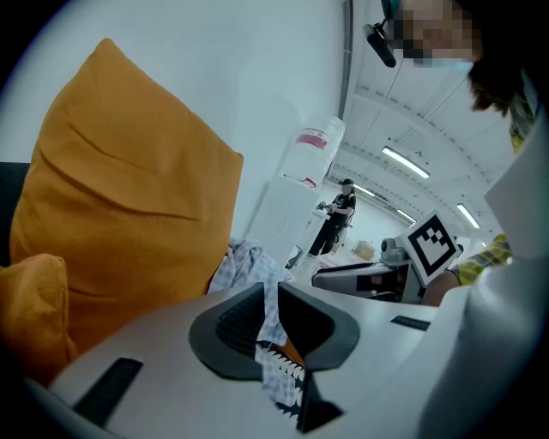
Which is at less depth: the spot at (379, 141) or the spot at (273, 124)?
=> the spot at (273, 124)
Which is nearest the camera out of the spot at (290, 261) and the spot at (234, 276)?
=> the spot at (234, 276)
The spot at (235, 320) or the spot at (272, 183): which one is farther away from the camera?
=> the spot at (272, 183)
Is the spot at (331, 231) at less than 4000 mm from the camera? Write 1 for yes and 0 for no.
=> 1
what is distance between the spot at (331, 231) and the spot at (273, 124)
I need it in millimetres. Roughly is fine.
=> ~1941 mm
